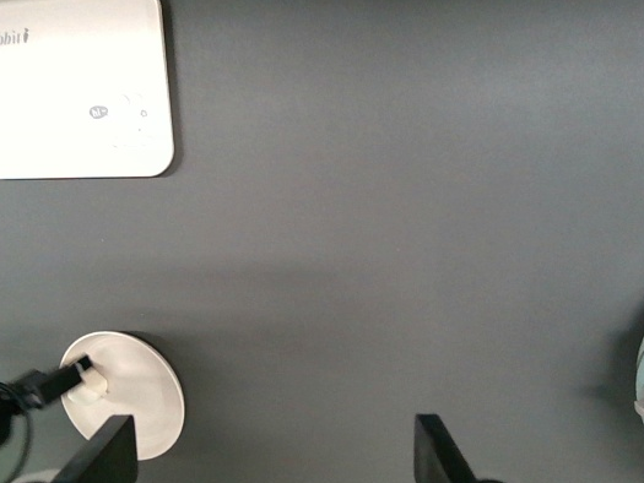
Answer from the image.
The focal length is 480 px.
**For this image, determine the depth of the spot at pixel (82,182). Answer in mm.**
607 millimetres

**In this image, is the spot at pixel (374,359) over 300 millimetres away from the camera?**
yes

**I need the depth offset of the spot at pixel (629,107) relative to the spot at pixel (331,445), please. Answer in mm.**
-141 millimetres

